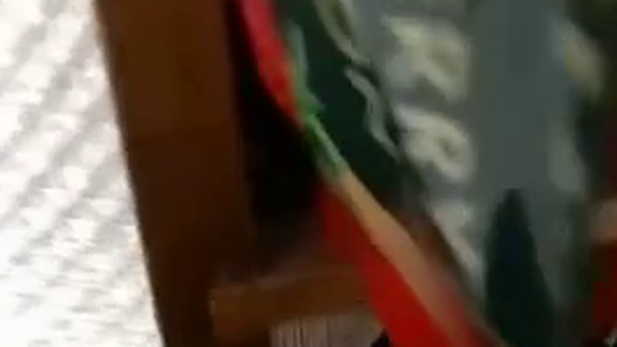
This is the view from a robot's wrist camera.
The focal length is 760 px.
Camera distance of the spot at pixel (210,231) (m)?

0.079

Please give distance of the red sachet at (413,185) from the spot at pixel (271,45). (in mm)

19

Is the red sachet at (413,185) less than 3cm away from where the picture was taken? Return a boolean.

false

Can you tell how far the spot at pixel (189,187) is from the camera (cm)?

7.8

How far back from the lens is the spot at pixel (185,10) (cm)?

7.2

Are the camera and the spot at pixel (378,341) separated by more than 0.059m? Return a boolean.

true

